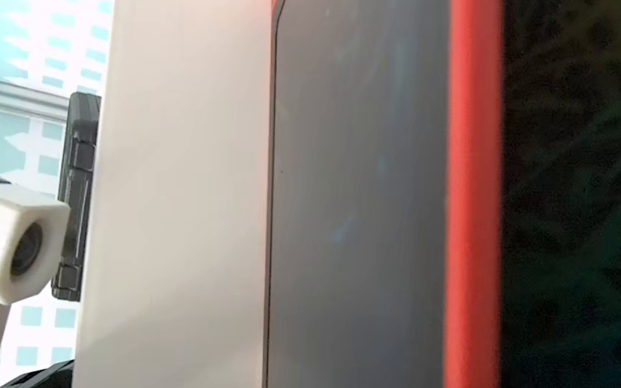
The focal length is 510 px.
> How far away from the viewer does the spot at pixel <208, 320> sit? Answer in a sentence.
Along the camera's viewing axis, the spot at pixel <208, 320> is 6.3 inches out.
> How far away from the viewer does the spot at pixel <161, 37> sit? Answer in a sentence.
Along the camera's viewing axis, the spot at pixel <161, 37> is 6.6 inches out.
> How far away from the viewer does the spot at pixel <113, 70> sit? Answer in a sentence.
Along the camera's viewing axis, the spot at pixel <113, 70> is 6.3 inches out.
> How far away from the viewer does the spot at pixel <170, 194> sit? Answer in a sentence.
Along the camera's viewing axis, the spot at pixel <170, 194> is 6.3 inches out.
> How far away from the viewer does the spot at pixel <131, 286> sit? Answer in a sentence.
Along the camera's viewing axis, the spot at pixel <131, 286> is 6.0 inches out.
